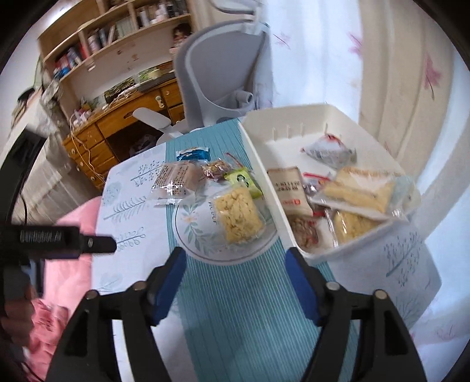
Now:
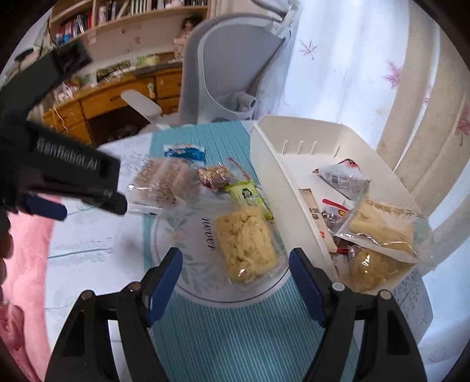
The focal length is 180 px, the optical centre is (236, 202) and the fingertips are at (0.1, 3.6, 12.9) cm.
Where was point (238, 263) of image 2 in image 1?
[232, 229]
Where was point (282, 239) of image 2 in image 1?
[270, 211]
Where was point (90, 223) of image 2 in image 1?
[126, 220]
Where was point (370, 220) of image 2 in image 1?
[343, 185]
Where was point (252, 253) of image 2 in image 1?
[241, 221]
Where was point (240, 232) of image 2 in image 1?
[232, 207]
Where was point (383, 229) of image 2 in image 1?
[355, 192]
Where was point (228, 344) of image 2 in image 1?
[229, 295]
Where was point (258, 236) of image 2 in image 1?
[245, 208]
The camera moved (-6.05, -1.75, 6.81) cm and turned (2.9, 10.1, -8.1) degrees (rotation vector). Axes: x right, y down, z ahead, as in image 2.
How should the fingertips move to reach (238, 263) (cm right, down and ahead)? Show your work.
In image 1: (232, 229)
Lens distortion: small
Corrected for the turn = (232, 229) rotated by (-2.9, -10.1, 8.1) degrees = (195, 236)
Shift in x = 195 - 238 = -43 px
Pixels from centre = 195 - 236 = -41 px
Depth = (focal length * move right - pixels from centre * move ahead) / shift = (180 * (-6.05) - (-41) * 6.81) / (-43) = (-1089 - (-279.21)) / (-43) = -809.79 / (-43) = 18.8 cm
Right of the camera ≈ 0.3 cm
Down from the camera ≈ 6.7 cm
Offset = (right, down, depth) - fingertips = (0.3, 6.7, 18.8) - (0.1, 3.6, 12.9) = (0.2, 3.1, 5.9) cm
Between the fingers? no
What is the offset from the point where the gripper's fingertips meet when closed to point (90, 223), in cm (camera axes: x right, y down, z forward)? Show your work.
In image 1: (126, 220)
Lens distortion: too large to triangulate
Depth by eye ≈ 22.0 cm
Right of the camera ≈ -23.8 cm
Down from the camera ≈ 3.4 cm
Offset = (right, down, depth) - fingertips = (-23.8, 3.4, 22.0) - (0.1, 3.6, 12.9) = (-23.9, -0.2, 9.1) cm
Between the fingers? no
